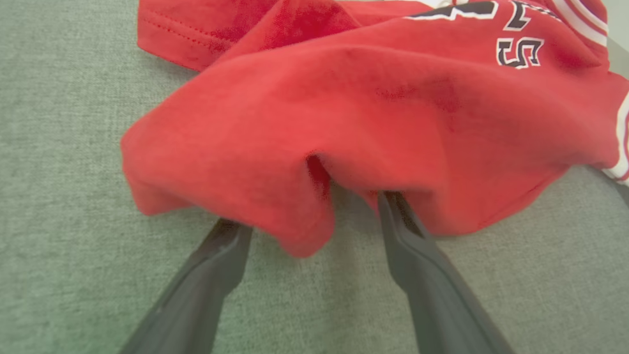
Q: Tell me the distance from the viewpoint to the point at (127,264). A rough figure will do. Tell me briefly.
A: The camera is 0.10 m from the point at (127,264).
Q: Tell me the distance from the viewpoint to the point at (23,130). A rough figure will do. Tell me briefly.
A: The camera is 0.12 m from the point at (23,130).
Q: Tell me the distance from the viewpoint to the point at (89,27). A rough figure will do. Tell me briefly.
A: The camera is 0.16 m from the point at (89,27).
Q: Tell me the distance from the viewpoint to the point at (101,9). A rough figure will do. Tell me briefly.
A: The camera is 0.17 m from the point at (101,9).
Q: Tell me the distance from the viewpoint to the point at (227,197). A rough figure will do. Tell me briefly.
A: The camera is 0.08 m from the point at (227,197).
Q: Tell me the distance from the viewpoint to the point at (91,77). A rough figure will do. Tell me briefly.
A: The camera is 0.14 m from the point at (91,77).
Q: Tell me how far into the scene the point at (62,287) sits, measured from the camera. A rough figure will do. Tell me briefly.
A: I'd estimate 0.09 m.
